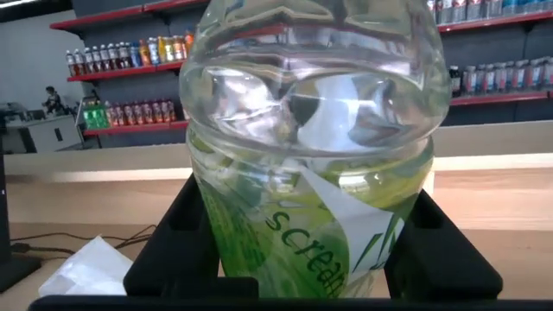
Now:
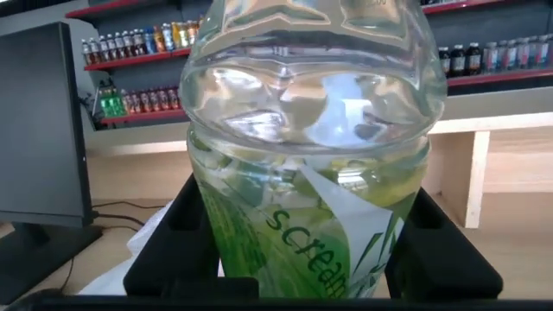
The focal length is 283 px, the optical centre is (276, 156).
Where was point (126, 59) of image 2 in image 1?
[111, 71]
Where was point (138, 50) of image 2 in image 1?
[123, 63]
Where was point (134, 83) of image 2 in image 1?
[119, 95]
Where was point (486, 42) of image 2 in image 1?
[466, 66]
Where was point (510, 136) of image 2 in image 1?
[455, 175]
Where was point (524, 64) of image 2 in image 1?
[501, 88]
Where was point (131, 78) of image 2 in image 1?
[116, 90]
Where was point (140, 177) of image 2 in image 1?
[93, 202]
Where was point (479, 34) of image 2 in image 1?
[459, 57]
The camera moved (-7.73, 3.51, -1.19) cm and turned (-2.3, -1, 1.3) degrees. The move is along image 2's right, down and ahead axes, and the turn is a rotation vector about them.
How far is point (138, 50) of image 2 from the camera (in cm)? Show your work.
Same point in image 1: (123, 63)
Lens distortion: small
Corrected for the turn = (123, 63) rotated by (2.3, 1, -1.3) degrees = (125, 55)
Shift in x = 125 - 138 = -13 px
Pixels from centre = 125 - 276 = -151 px
Depth = (focal length × move right - pixels from centre × move ahead) / shift = (283 × (-7.73) - (-151) × (-1.19)) / (-13) = (-2187.59 - 179.69) / (-13) = -2367.28 / (-13) = 182.1 cm
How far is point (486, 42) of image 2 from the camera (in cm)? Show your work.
Same point in image 1: (466, 66)
Lens distortion: small
Corrected for the turn = (466, 66) rotated by (2.3, 1, -1.3) degrees = (474, 48)
Shift in x = 474 - 486 = -12 px
Pixels from centre = 474 - 276 = 198 px
Depth = (focal length × move right - pixels from centre × move ahead) / shift = (283 × (-7.73) - 198 × (-1.19)) / (-12) = (-2187.59 - (-235.62)) / (-12) = -1951.97 / (-12) = 162.7 cm
